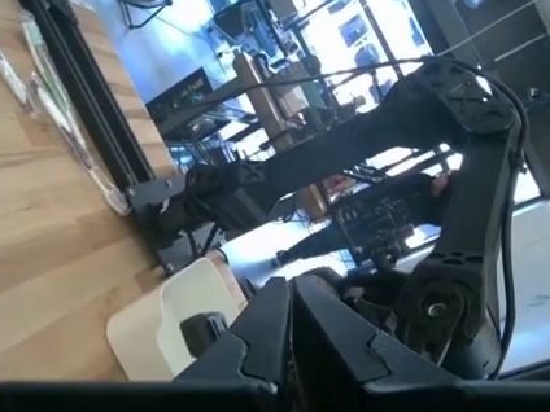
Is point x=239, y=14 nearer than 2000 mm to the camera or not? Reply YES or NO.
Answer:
NO.
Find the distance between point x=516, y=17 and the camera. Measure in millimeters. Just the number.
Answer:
3867
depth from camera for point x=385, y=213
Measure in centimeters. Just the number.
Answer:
219.6
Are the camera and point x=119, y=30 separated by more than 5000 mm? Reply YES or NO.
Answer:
NO.
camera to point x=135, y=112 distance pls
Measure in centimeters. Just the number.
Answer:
69.3
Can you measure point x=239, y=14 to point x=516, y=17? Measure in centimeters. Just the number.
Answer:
253.8
